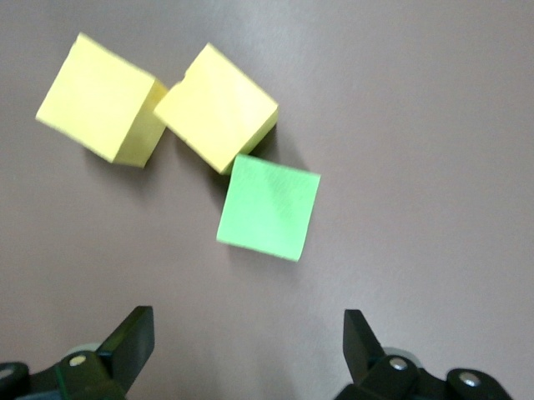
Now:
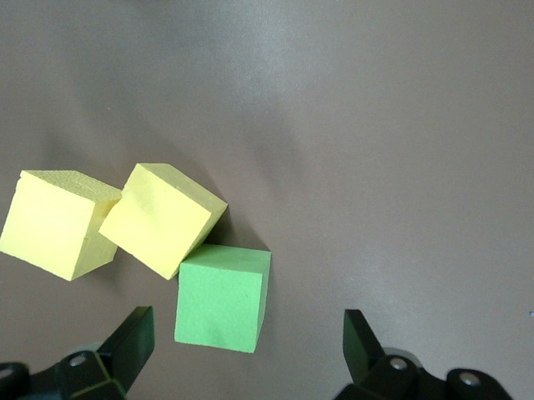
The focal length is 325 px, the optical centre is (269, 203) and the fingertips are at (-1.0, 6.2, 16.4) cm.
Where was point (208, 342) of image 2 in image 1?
[252, 243]
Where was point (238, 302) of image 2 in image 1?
[290, 204]
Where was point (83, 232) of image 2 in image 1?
[135, 111]
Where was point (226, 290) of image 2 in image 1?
[280, 190]
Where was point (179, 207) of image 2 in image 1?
[245, 95]
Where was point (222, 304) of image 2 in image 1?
[274, 205]
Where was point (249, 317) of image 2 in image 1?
[299, 222]
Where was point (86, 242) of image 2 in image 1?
[136, 122]
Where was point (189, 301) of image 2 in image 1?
[239, 197]
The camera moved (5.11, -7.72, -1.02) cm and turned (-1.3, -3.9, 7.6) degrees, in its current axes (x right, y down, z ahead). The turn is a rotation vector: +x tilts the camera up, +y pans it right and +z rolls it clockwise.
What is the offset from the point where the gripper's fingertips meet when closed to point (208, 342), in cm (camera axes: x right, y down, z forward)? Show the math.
In image 1: (252, 243)
Lens distortion: small
With the camera's turn undone = (252, 243) rotated by (1.3, 3.9, -7.6) degrees = (279, 236)
Parallax in y = 236 - 342 = -106 px
Pixels from centre = 236 - 203 = 33 px
Depth = (focal length · move down - pixels from centre · move ahead) / parallax = (325 · (-7.72) - 33 · (-1.02)) / (-106) = (-2509 - (-33.66)) / (-106) = -2475.34 / (-106) = 23.4 cm
Right of the camera = (x - centre x) · depth / focal length = (208 - 269) · 23.4 / 325 = -4.4 cm
Down from the camera = (y - centre y) · depth / focal length = (342 - 203) · 23.4 / 325 = 10.0 cm
Offset = (right, down, depth) - fingertips = (-4.4, 10.0, 23.4) - (-1.0, 6.2, 16.4) = (-3.4, 3.8, 7.0) cm
Is that point where the fingertips would close? no
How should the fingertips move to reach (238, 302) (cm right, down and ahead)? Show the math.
In image 1: (290, 204)
Lens distortion: small
With the camera's turn undone = (290, 204) rotated by (1.3, 3.9, -7.6) degrees = (312, 192)
Parallax in y = 192 - 302 = -110 px
Pixels from centre = 192 - 203 = -11 px
Depth = (focal length · move down - pixels from centre · move ahead) / parallax = (325 · (-7.72) - (-11) · (-1.02)) / (-110) = (-2509 - 11.22) / (-110) = -2520.22 / (-110) = 22.9 cm
Right of the camera = (x - centre x) · depth / focal length = (238 - 269) · 22.9 / 325 = -2.2 cm
Down from the camera = (y - centre y) · depth / focal length = (302 - 203) · 22.9 / 325 = 7.0 cm
Offset = (right, down, depth) - fingertips = (-2.2, 7.0, 22.9) - (-1.0, 6.2, 16.4) = (-1.2, 0.8, 6.5) cm
Is that point where the fingertips would close? no
